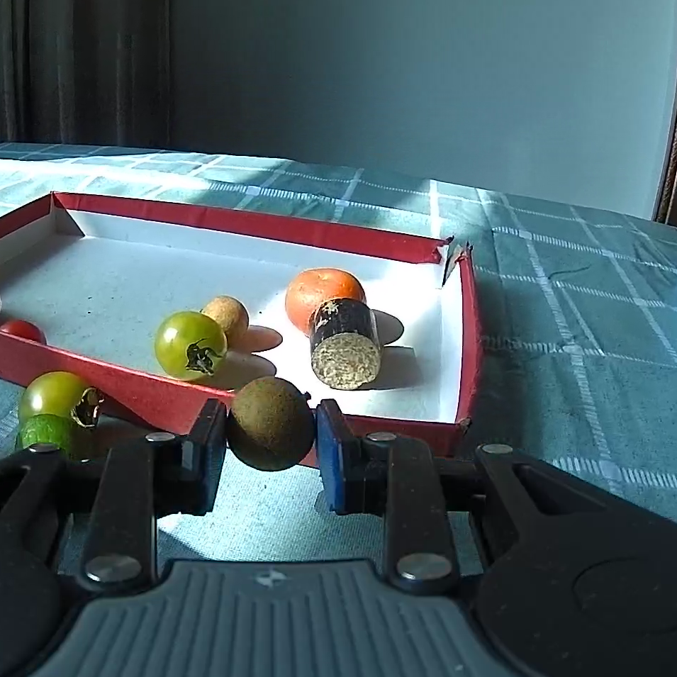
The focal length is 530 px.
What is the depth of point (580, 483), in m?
0.072
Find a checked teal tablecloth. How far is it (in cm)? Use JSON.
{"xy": [630, 381], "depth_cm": 25.4}
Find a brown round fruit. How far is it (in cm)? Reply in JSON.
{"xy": [270, 432], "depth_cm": 13.1}
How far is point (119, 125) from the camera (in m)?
1.284
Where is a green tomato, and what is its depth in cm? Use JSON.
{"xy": [54, 396], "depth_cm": 19.2}
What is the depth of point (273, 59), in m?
1.191
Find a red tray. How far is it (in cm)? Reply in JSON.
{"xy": [471, 338], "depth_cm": 24.3}
